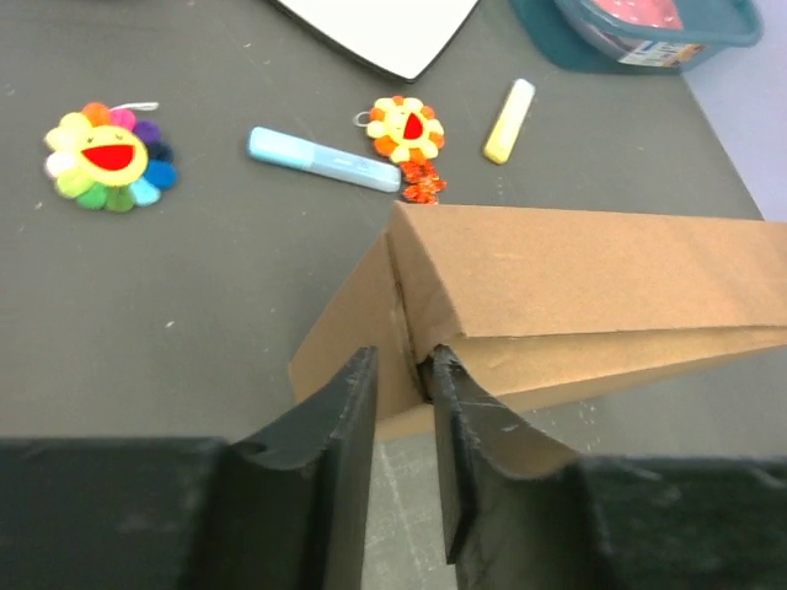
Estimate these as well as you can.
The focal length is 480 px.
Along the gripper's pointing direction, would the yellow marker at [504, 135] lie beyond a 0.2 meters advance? yes
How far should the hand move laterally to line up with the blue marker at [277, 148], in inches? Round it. 4 inches to the left
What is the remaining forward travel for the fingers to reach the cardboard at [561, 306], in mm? about 17 millimeters
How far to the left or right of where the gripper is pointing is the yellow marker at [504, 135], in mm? 95 millimeters to the right
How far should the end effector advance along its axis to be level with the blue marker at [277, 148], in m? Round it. about 0.23 meters
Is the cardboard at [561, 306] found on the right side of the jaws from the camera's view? yes
